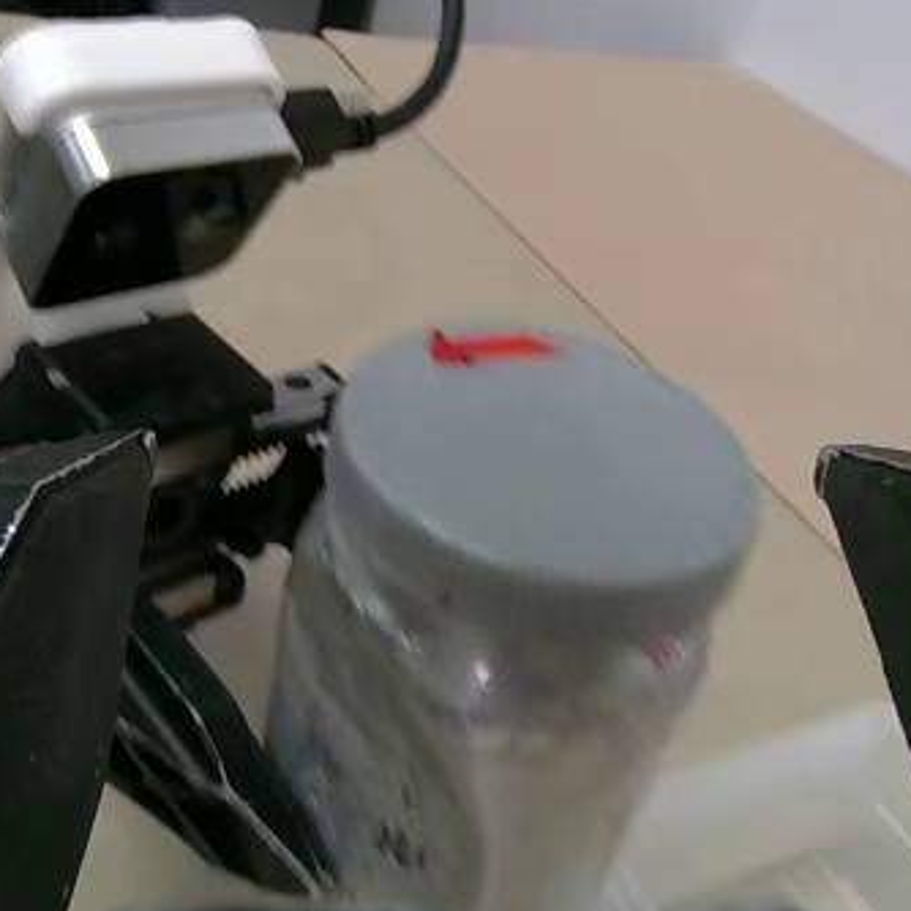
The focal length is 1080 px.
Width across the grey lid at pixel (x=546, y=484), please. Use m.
Best guess: 0.048 metres.
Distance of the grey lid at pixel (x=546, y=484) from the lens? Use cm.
I'd say 11.9 centimetres.
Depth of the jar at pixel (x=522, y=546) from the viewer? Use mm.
It's 111 millimetres away.
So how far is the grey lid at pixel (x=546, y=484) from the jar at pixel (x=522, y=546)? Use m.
Close to 0.010 metres.
